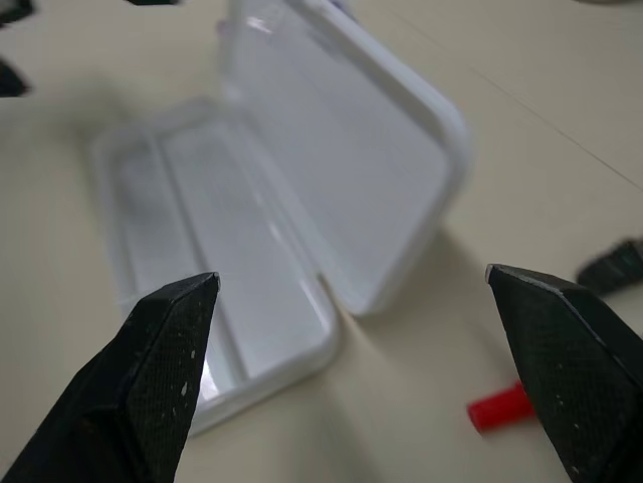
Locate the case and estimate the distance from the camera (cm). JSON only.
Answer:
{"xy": [252, 253], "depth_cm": 22.1}

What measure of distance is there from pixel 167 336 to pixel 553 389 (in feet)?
0.238

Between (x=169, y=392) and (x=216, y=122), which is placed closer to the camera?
(x=169, y=392)

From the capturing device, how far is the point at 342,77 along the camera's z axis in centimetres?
16.8

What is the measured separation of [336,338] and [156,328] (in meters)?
0.131

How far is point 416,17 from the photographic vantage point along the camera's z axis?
0.373 metres

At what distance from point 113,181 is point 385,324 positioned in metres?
0.203

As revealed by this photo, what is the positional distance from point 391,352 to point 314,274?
0.183 ft

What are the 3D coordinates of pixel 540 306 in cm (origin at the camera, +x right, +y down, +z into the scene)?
(4.4, 1.3, 7.8)

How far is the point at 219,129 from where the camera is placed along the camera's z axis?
287 mm

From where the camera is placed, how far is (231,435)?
6.58 inches

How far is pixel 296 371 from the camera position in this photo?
0.183 metres

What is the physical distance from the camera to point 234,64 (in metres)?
0.257

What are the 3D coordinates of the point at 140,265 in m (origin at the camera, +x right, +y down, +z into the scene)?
(-0.101, 0.012, 0.224)

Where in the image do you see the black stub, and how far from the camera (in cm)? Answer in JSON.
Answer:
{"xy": [613, 267], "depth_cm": 18.4}

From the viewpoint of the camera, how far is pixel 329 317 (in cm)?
19.5

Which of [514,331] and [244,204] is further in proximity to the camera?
[244,204]

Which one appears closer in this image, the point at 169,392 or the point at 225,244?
the point at 169,392

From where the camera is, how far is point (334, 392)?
0.177 metres
